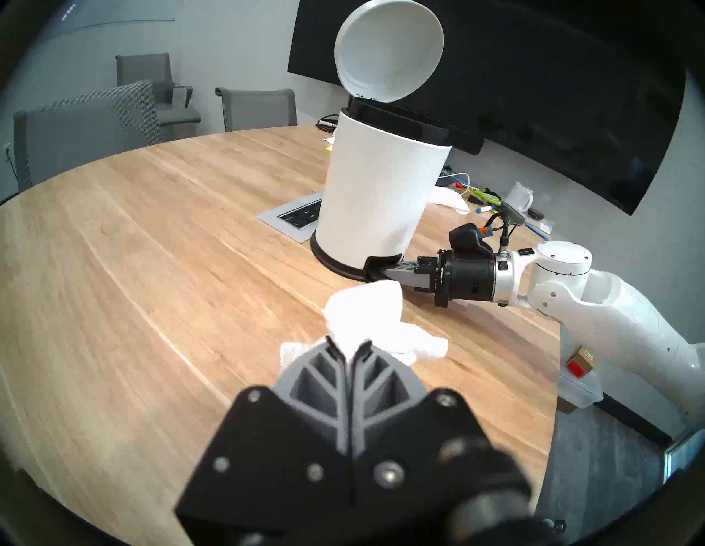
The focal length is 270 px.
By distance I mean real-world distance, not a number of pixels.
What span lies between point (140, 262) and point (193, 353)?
0.610 ft

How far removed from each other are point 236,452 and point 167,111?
2.516 metres

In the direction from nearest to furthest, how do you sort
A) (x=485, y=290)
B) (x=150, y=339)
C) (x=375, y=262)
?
(x=150, y=339), (x=485, y=290), (x=375, y=262)

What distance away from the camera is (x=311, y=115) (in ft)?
4.775

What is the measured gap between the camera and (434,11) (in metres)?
0.824

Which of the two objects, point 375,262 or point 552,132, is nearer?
point 375,262

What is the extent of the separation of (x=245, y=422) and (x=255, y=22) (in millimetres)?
2060

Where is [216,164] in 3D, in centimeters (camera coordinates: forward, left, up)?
(67.1, 35.6, 28.3)

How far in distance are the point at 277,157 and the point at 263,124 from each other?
1.431 ft

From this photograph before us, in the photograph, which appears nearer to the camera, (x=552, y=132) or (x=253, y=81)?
(x=552, y=132)

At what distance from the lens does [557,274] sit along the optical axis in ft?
1.044

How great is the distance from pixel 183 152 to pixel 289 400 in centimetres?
84.6

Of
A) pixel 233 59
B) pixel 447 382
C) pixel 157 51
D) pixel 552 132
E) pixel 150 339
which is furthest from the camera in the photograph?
pixel 157 51

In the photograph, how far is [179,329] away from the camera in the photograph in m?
0.300

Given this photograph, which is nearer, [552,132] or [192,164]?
[192,164]

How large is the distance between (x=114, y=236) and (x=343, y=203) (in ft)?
1.246

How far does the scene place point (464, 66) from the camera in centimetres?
87.6

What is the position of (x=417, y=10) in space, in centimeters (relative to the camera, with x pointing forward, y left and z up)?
(30.8, -9.3, 36.3)

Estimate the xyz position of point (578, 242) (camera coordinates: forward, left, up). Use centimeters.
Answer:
(102.7, -97.9, 12.5)

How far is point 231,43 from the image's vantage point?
1479 millimetres

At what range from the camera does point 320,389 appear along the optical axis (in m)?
0.091

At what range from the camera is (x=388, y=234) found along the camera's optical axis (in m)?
0.405

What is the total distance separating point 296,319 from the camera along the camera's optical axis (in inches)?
14.06
